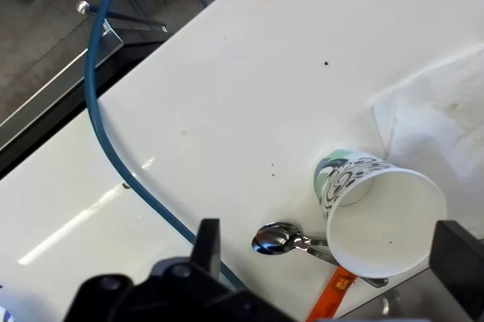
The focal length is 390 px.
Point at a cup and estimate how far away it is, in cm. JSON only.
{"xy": [370, 236], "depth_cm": 32.2}
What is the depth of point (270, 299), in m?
0.44
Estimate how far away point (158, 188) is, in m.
0.38
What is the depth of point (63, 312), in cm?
42.3
